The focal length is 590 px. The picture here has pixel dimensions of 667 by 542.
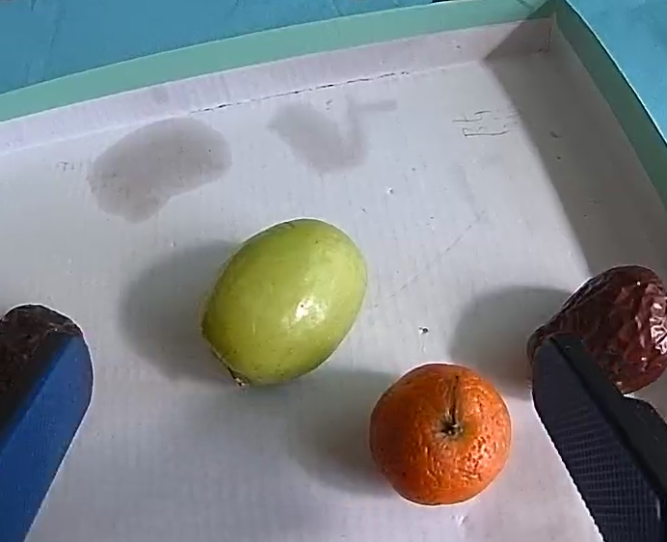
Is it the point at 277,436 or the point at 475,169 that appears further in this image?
the point at 475,169

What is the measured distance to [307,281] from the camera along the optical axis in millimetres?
149

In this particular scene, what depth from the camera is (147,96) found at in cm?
22.6

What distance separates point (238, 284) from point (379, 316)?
0.049 meters

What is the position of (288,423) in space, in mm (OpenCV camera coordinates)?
(-12, 44, 165)

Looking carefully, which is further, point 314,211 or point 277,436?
point 314,211

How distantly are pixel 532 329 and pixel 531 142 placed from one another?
7.4cm

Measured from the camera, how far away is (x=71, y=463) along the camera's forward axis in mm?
164

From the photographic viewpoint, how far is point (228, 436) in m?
0.165

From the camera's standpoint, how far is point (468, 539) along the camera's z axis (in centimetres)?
14.4

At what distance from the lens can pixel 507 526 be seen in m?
0.144

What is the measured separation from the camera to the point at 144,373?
177 mm

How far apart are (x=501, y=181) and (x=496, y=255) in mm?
30

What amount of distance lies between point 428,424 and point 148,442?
0.276ft

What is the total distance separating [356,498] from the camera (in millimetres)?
153

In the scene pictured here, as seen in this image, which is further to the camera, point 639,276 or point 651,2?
point 651,2

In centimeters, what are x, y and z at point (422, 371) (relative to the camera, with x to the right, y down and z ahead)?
(2.2, 2.5, 14.4)

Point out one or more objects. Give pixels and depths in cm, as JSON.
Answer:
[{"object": "date", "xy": [615, 329], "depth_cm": 13.7}, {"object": "green fruit", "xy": [287, 314], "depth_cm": 14.7}, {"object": "orange", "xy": [441, 435], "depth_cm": 13.2}, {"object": "white tray", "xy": [215, 59], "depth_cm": 21.7}]
